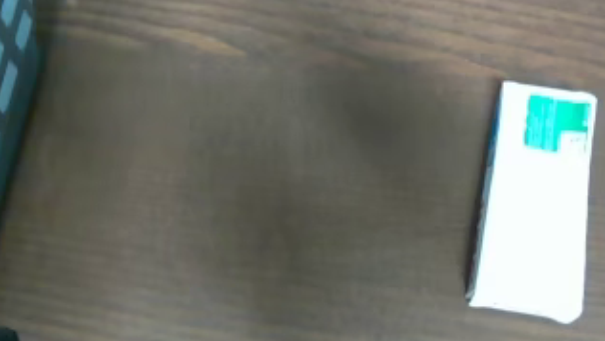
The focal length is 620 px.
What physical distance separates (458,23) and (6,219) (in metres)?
0.285

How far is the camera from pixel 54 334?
0.315 metres

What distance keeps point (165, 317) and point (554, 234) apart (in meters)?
0.198

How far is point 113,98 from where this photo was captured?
1.185 feet

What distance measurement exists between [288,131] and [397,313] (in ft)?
0.382

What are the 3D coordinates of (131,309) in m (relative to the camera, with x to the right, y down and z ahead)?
(-0.086, 0.070, 0.320)

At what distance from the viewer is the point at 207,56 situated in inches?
14.65

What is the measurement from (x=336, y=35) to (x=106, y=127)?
0.146 m

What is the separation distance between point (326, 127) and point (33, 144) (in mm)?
165

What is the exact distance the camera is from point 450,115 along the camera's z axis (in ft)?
1.182

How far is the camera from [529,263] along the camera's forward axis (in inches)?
11.90

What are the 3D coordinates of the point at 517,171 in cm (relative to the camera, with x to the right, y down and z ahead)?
(11.1, 0.0, 31.9)

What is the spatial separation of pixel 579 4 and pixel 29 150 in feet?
1.131

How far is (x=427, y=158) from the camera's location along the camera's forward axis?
351 mm

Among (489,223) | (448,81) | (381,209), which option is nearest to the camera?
(489,223)

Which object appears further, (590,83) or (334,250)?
(590,83)

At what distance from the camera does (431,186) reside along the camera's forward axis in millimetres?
345

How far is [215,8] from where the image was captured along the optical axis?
38.5 cm

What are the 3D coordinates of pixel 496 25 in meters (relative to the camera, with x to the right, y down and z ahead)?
(0.122, -0.090, 0.382)

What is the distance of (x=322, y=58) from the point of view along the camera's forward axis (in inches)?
14.66

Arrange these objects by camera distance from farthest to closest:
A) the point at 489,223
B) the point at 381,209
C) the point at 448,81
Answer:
the point at 448,81 > the point at 381,209 > the point at 489,223

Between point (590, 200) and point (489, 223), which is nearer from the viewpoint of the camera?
point (489, 223)

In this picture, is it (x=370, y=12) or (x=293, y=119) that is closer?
(x=293, y=119)
